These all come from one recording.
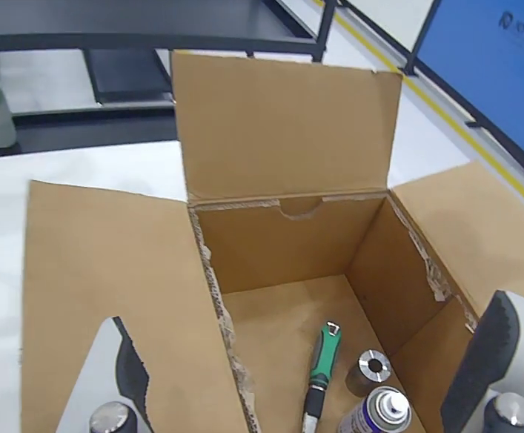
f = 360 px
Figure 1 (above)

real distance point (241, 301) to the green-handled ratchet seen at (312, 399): 6.1 inches
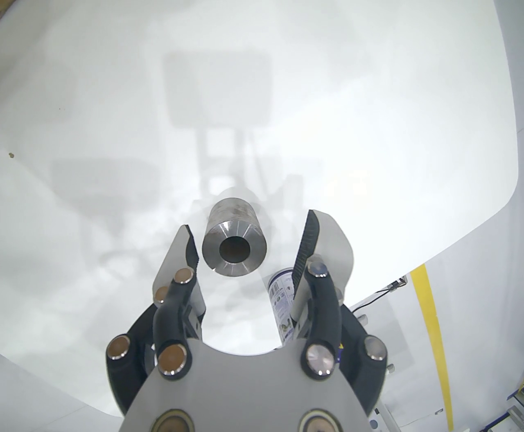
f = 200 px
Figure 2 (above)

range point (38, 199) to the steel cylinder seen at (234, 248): 6.0 inches
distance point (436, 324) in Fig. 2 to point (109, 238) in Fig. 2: 69.4 inches
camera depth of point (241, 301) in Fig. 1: 18.0 inches
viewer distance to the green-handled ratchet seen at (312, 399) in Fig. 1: 14.0 inches
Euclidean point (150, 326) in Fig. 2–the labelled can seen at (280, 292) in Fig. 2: 4.5 inches
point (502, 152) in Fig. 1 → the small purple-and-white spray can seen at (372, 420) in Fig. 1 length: 104.4 inches
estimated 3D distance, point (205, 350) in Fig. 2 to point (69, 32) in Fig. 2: 7.3 inches
